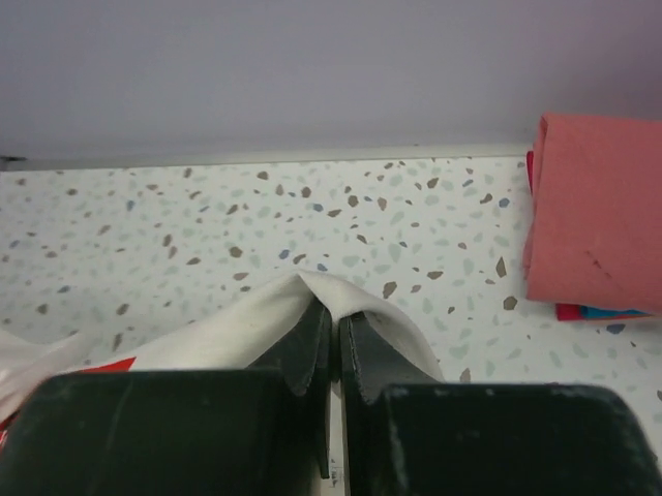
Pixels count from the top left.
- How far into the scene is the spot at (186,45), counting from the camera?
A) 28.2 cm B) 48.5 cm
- B
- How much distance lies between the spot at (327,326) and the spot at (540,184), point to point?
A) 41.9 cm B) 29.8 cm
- A
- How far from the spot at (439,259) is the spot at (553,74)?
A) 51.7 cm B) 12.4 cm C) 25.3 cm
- C
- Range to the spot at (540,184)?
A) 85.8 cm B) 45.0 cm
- B
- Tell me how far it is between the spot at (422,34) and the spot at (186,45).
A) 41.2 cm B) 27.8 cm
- B
